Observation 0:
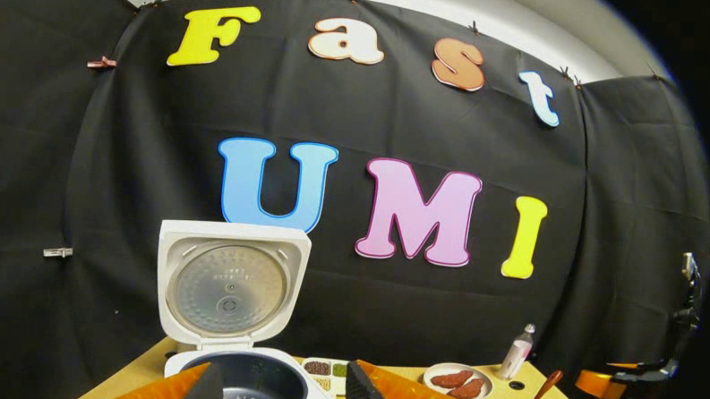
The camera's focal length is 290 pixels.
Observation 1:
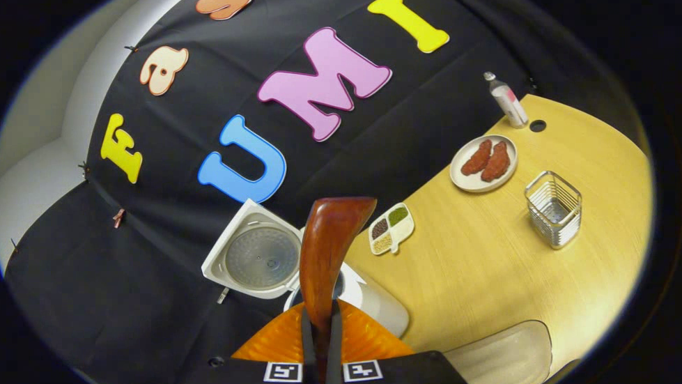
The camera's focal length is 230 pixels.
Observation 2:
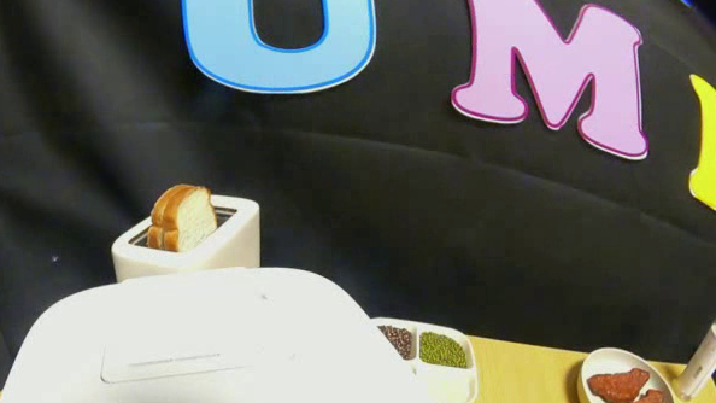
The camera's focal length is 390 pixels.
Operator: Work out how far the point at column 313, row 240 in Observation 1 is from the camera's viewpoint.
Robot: 101 millimeters.
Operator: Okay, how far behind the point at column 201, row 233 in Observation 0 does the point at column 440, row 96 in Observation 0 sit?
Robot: 486 millimeters.
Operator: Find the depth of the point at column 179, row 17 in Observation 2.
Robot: 471 millimeters.
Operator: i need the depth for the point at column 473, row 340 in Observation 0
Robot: 761 millimeters.
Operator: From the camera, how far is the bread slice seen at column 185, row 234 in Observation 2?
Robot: 375 millimeters.
